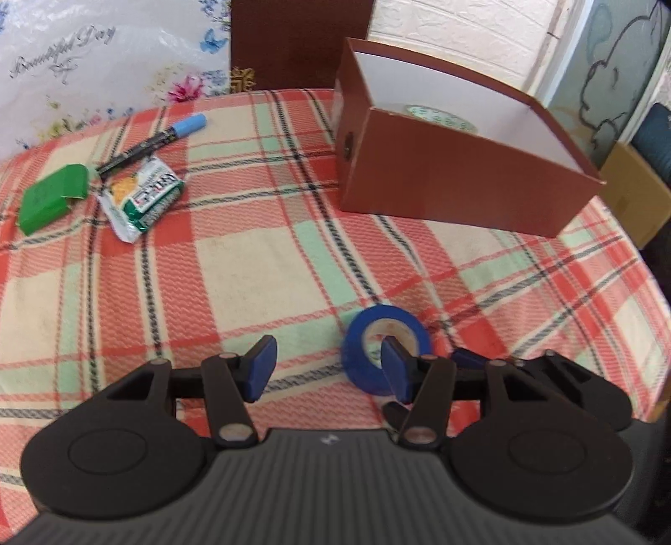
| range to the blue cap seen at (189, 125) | 29.4 cm |
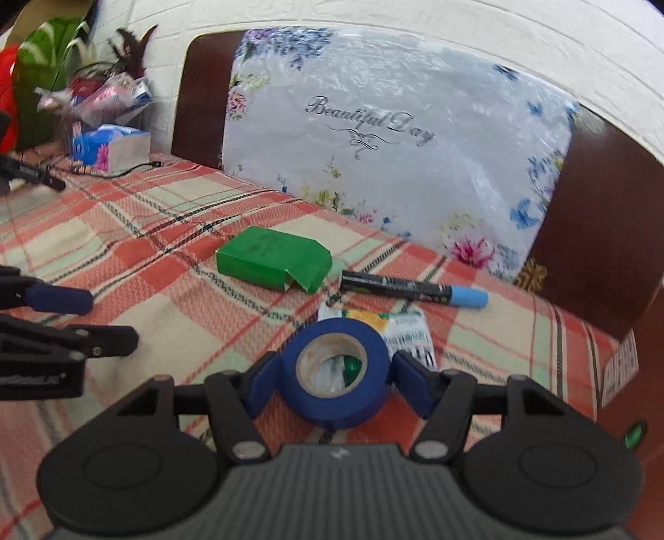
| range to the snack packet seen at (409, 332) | 18.3 cm |
